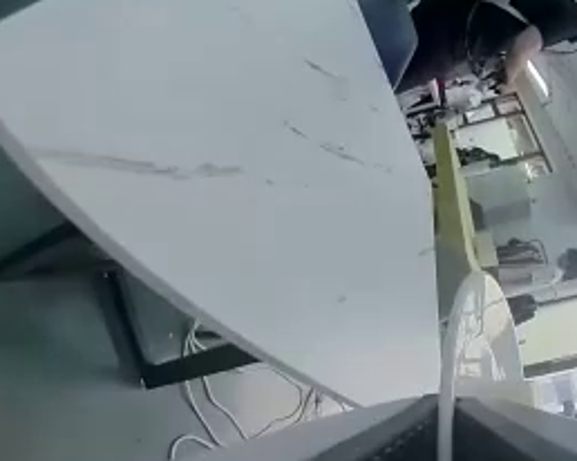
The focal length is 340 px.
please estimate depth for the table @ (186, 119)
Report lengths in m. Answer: approximately 0.227 m
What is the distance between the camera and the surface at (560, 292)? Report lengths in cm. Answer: approximately 357.4 cm
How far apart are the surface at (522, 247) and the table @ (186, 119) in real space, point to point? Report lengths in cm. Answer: approximately 475.4 cm
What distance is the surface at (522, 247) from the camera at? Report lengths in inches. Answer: approximately 149.6 in
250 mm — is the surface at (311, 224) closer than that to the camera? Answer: nope
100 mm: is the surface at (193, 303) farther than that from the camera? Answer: yep
